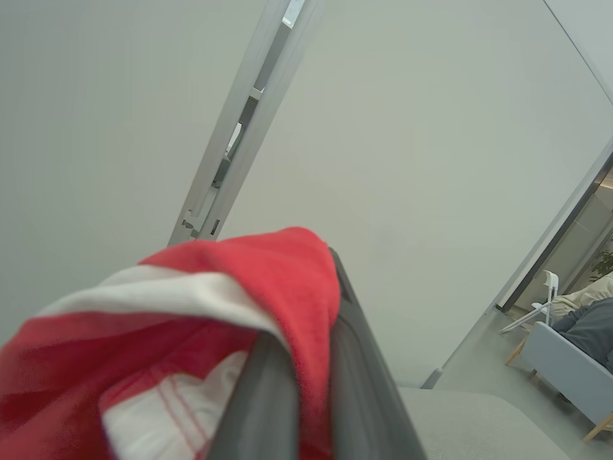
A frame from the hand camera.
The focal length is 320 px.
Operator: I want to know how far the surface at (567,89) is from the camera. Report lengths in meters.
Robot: 0.774 m
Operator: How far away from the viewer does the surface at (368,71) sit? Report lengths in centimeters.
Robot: 60.3 cm
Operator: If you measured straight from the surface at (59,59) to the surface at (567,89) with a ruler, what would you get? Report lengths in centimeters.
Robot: 108.2 cm
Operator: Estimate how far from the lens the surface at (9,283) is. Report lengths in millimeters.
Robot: 553 mm
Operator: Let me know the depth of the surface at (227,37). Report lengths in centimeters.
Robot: 50.9 cm
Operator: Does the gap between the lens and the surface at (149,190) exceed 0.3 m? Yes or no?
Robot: yes
